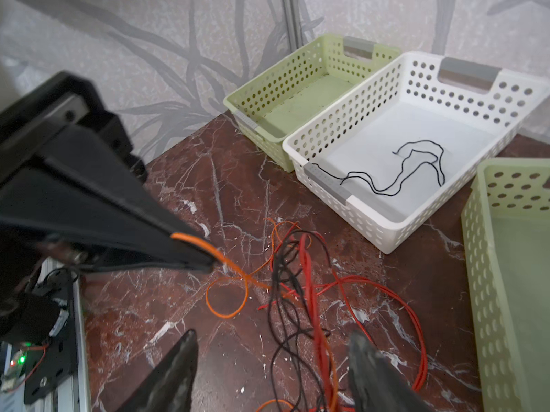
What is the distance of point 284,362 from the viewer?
27.3cm

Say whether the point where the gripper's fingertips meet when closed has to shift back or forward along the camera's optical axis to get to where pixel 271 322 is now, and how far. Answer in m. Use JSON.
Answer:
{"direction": "forward", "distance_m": 0.208}

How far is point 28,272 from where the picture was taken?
0.11 m

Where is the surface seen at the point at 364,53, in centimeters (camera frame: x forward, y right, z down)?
(48.8, 18.4, -29.7)

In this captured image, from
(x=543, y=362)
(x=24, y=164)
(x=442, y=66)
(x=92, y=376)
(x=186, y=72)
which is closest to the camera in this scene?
(x=24, y=164)

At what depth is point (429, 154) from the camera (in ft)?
1.25

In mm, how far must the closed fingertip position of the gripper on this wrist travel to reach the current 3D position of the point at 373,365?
40

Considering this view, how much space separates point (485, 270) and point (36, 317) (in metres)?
0.57

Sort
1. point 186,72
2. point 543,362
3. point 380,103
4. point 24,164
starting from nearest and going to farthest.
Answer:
1. point 24,164
2. point 543,362
3. point 380,103
4. point 186,72

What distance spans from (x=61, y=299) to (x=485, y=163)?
0.64 meters

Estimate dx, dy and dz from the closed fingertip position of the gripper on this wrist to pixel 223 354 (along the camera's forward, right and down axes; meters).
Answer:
(0.199, -0.062, 0.126)

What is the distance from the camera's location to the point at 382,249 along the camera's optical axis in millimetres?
308

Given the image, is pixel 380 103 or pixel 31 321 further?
pixel 380 103

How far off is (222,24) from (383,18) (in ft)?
1.21

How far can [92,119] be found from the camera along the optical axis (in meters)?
0.12

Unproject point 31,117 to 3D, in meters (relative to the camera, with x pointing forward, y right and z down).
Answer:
(0.102, -0.109, -0.037)

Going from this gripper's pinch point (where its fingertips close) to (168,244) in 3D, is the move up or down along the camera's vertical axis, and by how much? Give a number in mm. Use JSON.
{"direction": "up", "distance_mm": 35}

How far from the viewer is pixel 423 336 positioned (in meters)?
0.26

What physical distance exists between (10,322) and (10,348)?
0.12m

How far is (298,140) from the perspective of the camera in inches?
14.88

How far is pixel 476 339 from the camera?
0.772 feet

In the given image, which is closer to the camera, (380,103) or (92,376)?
(92,376)

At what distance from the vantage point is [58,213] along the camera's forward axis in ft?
0.28

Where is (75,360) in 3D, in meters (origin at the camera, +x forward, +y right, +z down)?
(0.330, -0.292, 0.211)

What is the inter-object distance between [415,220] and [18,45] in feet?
2.29

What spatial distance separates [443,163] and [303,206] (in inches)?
8.80
